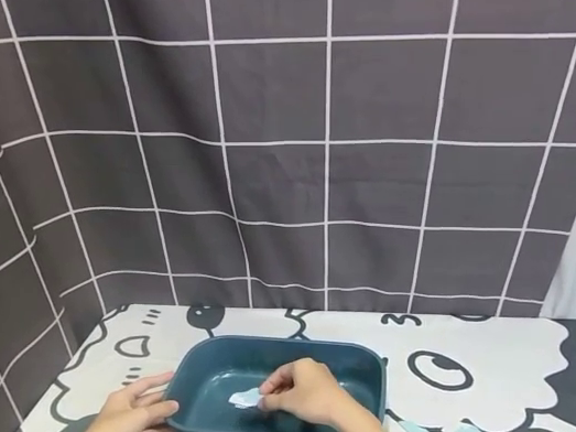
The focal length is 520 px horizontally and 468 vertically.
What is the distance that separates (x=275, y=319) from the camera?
2.535ft

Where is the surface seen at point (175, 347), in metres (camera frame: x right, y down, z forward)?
(-0.160, 0.208, 0.716)

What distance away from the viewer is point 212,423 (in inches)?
22.55

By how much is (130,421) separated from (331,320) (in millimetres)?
354

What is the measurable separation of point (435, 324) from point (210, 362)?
1.061ft

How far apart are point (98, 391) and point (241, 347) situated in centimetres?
19.5

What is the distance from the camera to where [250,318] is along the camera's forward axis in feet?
2.555

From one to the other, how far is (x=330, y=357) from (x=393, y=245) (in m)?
0.187

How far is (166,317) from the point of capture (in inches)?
31.03

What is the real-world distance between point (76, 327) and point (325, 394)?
16.69 inches

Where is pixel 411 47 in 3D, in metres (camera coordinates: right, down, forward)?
(0.132, -0.200, 0.575)

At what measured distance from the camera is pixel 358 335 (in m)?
0.730

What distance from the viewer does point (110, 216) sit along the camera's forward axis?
0.734 m

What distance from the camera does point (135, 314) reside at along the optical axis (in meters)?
0.804

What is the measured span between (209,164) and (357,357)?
0.327 meters

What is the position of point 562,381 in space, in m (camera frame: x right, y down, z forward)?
(0.332, 0.223, 0.619)

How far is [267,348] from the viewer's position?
0.676 metres

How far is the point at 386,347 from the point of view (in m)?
0.700
